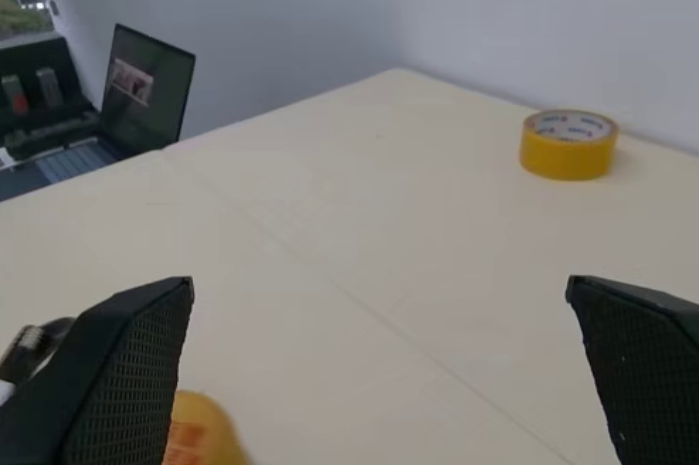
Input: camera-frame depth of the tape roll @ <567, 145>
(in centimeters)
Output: I'd estimate 53.8 cm.
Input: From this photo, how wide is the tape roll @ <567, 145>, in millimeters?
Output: About 87 mm, judging by the image.
